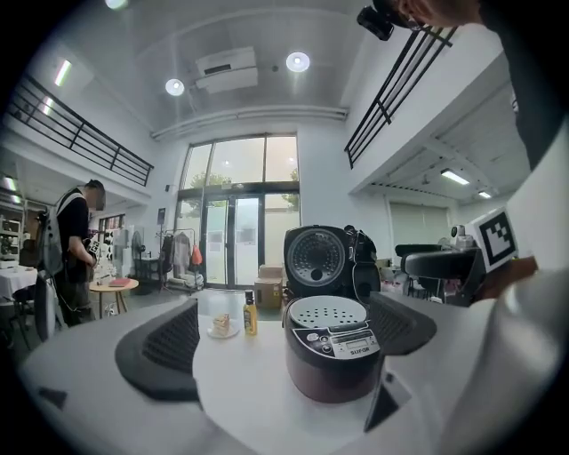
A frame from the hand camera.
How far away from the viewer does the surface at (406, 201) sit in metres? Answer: 3.02
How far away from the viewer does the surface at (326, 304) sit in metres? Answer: 0.44
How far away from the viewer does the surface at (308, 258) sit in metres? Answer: 0.52
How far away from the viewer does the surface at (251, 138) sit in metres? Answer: 3.55
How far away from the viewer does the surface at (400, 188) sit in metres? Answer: 3.00
